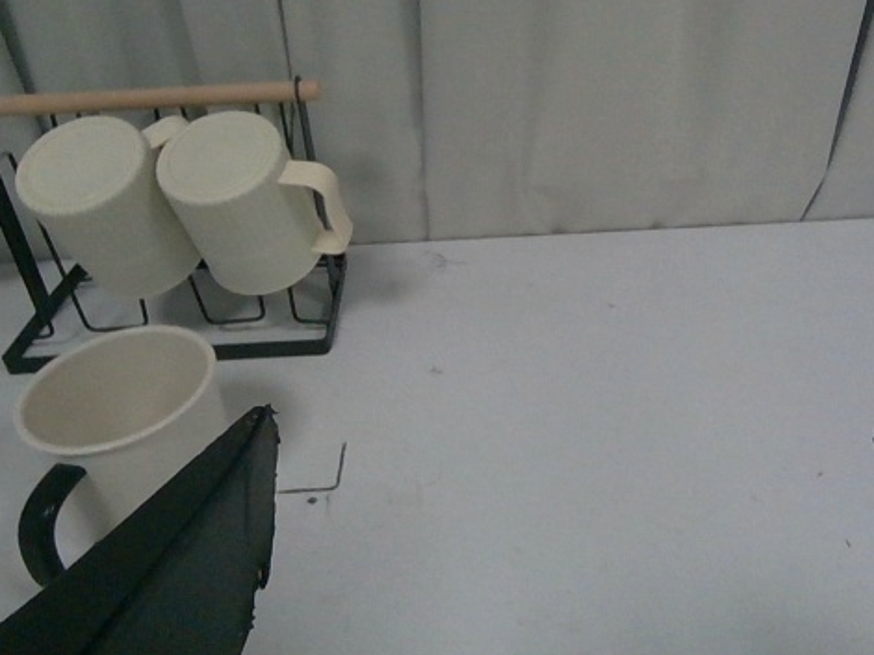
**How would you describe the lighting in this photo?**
Dim, soft and slightly cool

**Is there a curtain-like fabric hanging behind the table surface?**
Yes, pale grey fabric hangs along the back.

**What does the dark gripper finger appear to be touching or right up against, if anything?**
It appears to be right up against a pale mug with a dark handle.

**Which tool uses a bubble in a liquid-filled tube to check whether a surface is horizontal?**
A spirit level

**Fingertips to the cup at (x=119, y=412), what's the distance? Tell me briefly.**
approx 389mm

